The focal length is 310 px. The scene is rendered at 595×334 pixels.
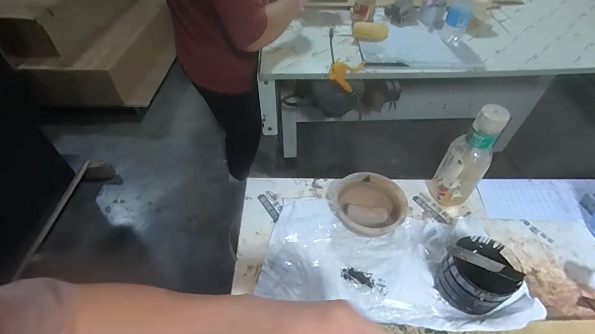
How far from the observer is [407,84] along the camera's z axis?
133.2cm

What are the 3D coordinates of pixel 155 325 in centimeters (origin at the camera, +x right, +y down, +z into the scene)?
(-13.4, 15.0, 29.4)

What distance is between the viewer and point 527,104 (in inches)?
60.84

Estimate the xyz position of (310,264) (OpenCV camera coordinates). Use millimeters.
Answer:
(21, 161, 512)

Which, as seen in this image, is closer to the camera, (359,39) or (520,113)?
(359,39)

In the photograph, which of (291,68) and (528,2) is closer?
(291,68)

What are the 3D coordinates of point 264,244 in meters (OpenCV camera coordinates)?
(-0.057, 0.136, 0.542)

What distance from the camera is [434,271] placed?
1.666ft

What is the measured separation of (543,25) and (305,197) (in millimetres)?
1124

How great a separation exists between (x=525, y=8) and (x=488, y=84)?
12.13 inches

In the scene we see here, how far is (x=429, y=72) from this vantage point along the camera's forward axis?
90.6cm

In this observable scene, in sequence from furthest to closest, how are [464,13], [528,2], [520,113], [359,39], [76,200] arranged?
[76,200] > [520,113] > [528,2] > [359,39] > [464,13]

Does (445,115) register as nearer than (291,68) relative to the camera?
No

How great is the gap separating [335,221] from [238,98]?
3.261 ft

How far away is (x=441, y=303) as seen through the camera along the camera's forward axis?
47.4cm

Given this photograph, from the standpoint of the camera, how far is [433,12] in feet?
3.389

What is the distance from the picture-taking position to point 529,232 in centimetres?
56.2

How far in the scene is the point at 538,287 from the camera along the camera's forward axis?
49.7 cm

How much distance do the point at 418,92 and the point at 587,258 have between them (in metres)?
1.004

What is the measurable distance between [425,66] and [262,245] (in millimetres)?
697

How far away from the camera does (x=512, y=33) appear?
1047 mm

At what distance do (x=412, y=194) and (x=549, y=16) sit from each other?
1059mm

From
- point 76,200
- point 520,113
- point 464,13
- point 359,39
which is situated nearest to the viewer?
point 464,13
